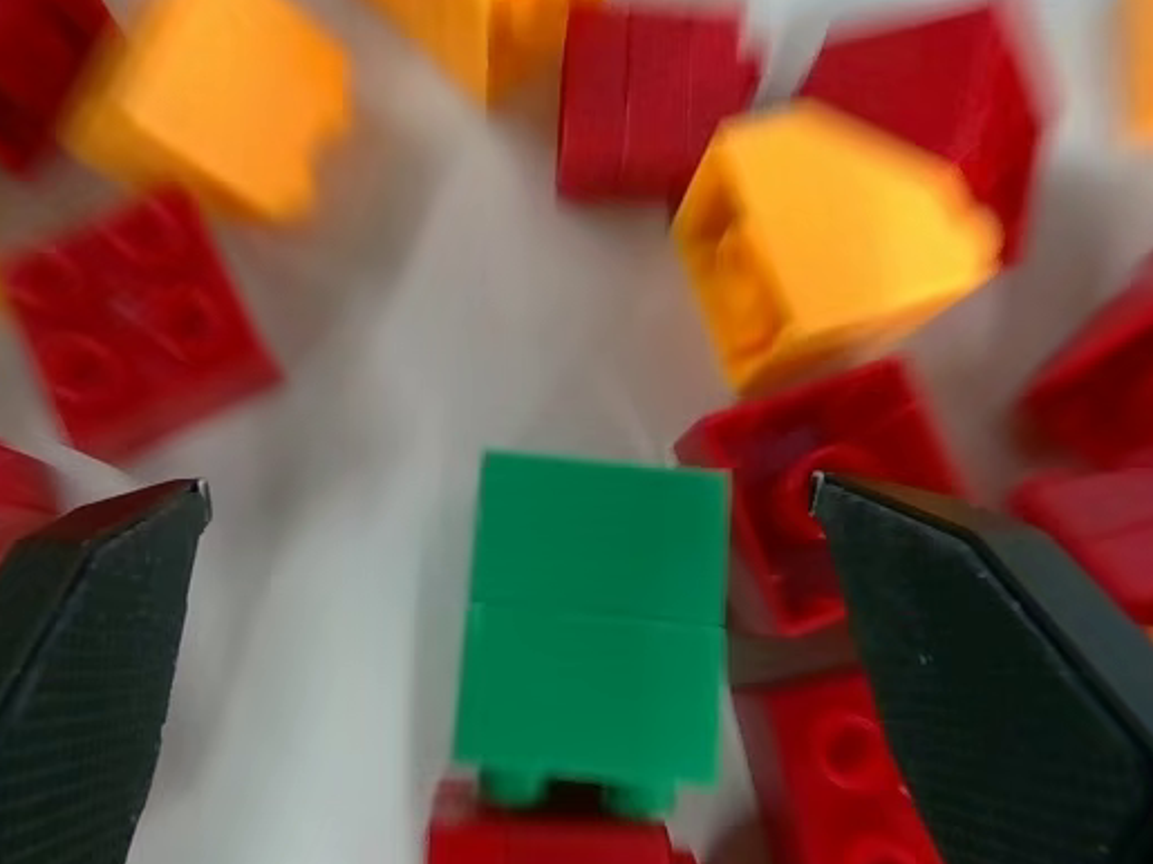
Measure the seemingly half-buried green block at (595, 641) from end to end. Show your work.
Actual size ≈ 3.6 cm
Opposite edges: (584, 780), (611, 463)
Apparent size = sqrt((611 - 584)^2 + (780 - 463)^2) = 318 px
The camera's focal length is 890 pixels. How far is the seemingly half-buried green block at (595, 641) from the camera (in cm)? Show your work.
Depth = focal length * actual size / apparent size = 890 * 3.6 / 318 = 10.1 cm
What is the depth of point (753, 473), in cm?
11.9
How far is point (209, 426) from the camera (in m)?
0.136
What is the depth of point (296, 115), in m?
0.136
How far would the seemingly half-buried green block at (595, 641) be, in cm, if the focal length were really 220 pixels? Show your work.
Depth = focal length * actual size / apparent size = 220 * 3.6 / 318 = 2.5 cm
